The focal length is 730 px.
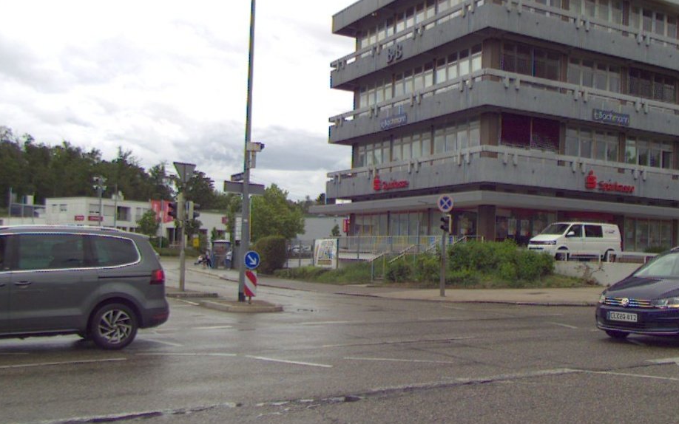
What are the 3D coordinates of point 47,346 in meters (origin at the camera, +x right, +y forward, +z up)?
(-4.11, 10.29, -1.82)

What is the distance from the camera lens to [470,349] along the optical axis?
10.3 m

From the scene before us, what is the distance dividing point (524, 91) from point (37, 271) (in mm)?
32874

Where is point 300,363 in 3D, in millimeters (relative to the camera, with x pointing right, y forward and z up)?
(-471, 8922, -1804)

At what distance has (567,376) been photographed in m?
8.10

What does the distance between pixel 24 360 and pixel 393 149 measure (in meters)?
40.2

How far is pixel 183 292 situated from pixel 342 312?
549 cm

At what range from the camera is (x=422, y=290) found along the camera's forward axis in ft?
83.8

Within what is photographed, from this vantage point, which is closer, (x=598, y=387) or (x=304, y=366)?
(x=598, y=387)

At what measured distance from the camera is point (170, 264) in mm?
11120

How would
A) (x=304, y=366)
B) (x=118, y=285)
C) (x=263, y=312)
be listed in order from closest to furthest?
(x=304, y=366), (x=118, y=285), (x=263, y=312)

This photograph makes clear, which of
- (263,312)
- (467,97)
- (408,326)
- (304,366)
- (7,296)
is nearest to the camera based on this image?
(304,366)

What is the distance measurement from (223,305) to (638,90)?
3580cm

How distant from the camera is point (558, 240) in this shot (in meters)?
34.5

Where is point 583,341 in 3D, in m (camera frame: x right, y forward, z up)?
(3.86, 11.35, -1.97)

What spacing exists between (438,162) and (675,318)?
29192 millimetres

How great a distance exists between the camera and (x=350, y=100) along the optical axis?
5264 centimetres

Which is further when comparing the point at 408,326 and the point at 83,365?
the point at 408,326

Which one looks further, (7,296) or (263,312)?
(263,312)

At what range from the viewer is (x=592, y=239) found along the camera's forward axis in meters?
35.0

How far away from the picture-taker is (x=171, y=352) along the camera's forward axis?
422 inches

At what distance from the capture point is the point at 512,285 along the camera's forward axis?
27.4m

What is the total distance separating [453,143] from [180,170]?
2129 cm
